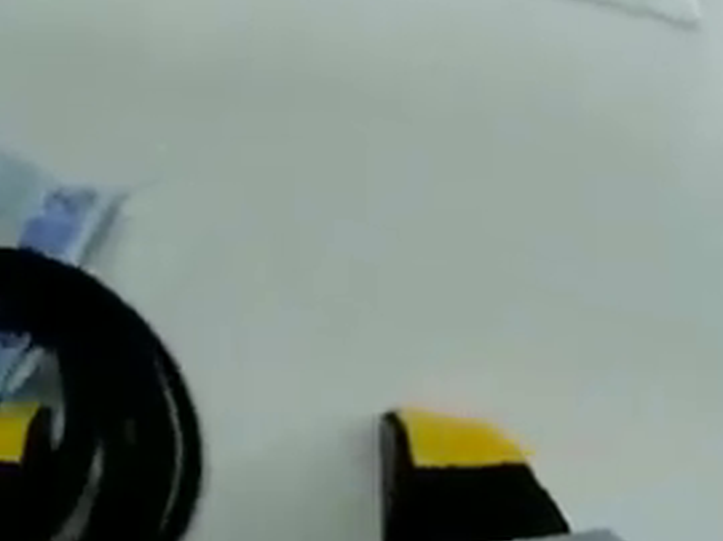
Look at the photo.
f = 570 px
**Estimate the distance between the camera and point (199, 54).**
Around 222 millimetres.

**Report the depth value at point (87, 239).**
Around 142 millimetres.

**Which would the camera see as farther away: point (159, 180) or point (14, 4)?**
Point (14, 4).

